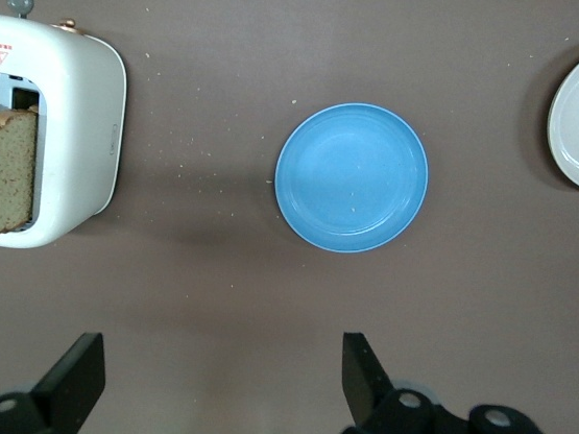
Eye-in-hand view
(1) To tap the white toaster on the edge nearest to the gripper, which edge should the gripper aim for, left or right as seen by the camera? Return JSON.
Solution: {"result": "right"}
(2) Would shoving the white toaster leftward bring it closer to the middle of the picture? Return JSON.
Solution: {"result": "no"}
